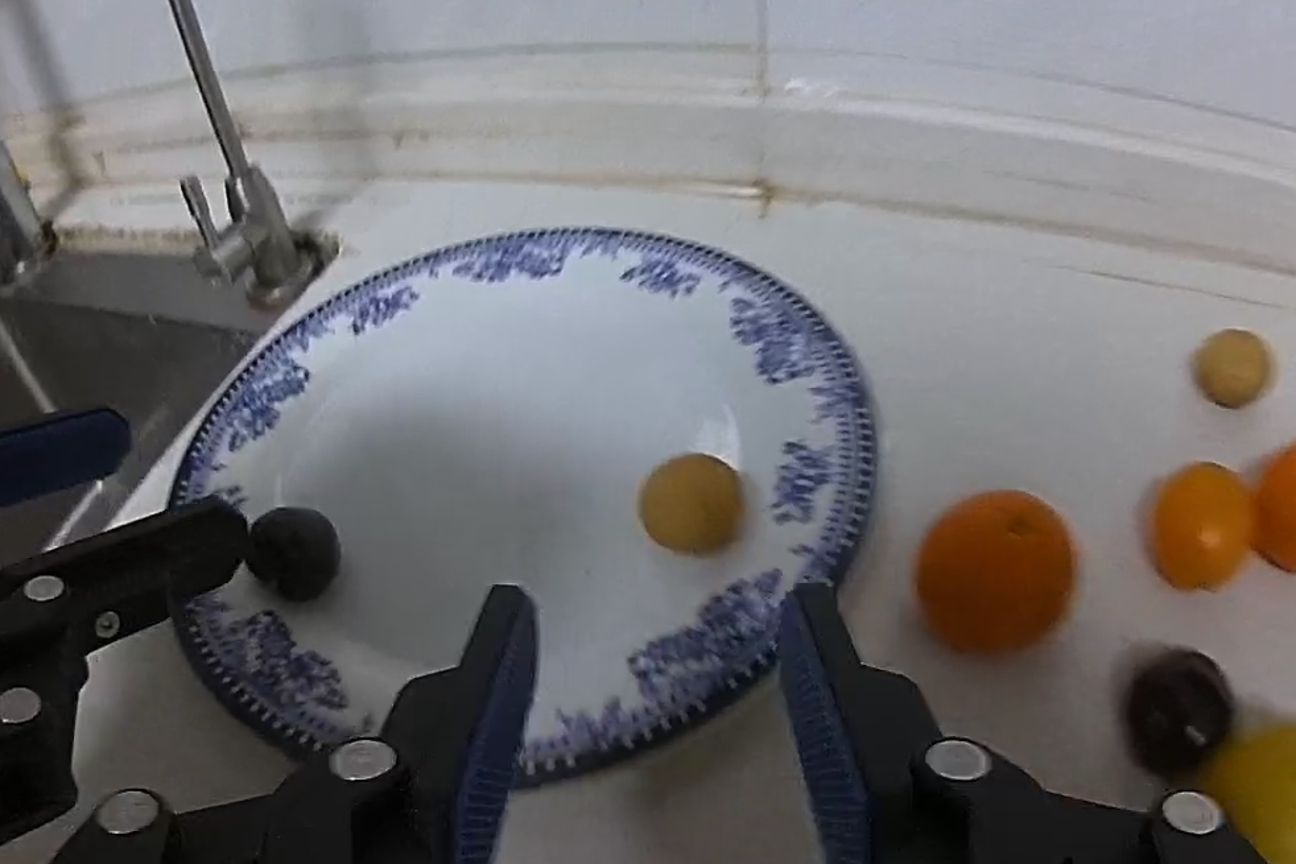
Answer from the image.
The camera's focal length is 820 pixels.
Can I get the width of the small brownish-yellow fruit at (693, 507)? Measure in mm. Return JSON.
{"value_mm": 27}
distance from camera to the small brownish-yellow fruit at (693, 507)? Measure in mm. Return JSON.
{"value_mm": 201}
